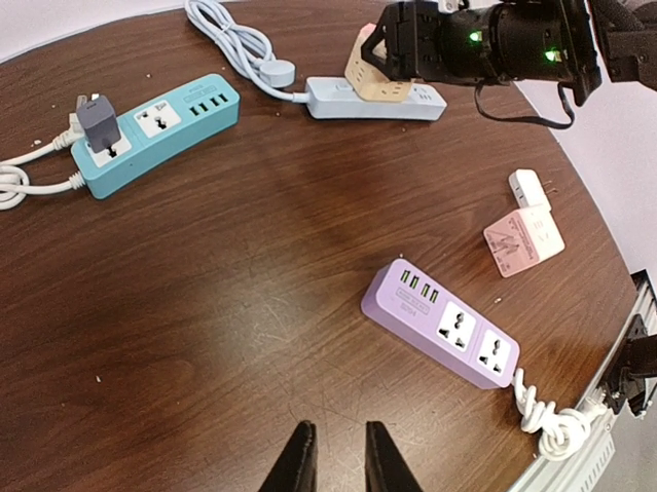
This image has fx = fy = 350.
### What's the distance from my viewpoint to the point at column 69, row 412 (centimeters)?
18.9 cm

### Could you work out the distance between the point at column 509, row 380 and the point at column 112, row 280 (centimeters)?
35.4 cm

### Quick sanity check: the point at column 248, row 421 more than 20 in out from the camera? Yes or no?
no

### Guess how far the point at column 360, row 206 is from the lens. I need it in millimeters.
330 mm

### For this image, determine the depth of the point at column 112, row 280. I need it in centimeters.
23.7 cm

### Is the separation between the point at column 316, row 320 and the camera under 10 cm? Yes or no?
no

